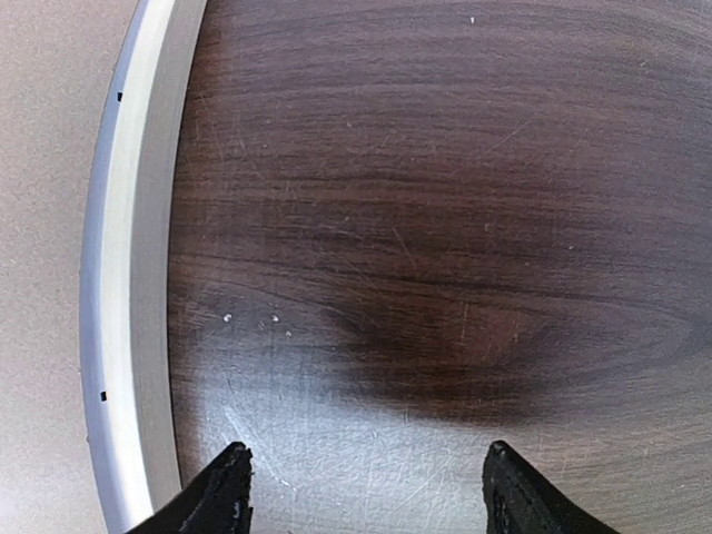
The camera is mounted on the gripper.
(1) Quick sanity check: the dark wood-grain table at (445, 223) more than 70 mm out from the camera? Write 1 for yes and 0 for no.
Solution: 1
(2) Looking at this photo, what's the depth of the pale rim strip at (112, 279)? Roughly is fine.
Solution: 130 mm
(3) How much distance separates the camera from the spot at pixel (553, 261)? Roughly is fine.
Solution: 128 mm
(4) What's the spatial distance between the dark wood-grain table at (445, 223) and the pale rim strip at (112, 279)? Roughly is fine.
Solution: 133 mm
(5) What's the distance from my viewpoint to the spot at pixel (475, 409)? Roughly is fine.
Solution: 131 mm
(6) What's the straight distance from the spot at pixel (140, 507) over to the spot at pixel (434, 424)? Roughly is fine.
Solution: 138 mm
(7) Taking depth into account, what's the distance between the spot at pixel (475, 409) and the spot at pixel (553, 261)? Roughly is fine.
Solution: 62 mm
